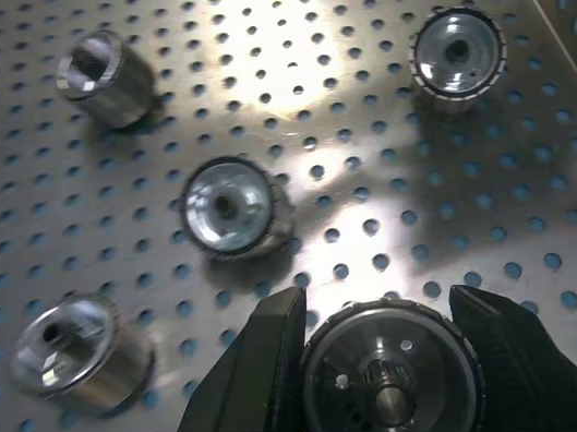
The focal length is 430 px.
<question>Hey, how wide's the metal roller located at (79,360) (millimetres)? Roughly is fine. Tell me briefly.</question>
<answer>Something like 40 mm.</answer>
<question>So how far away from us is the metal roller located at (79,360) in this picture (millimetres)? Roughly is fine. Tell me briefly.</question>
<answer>128 mm or so.</answer>
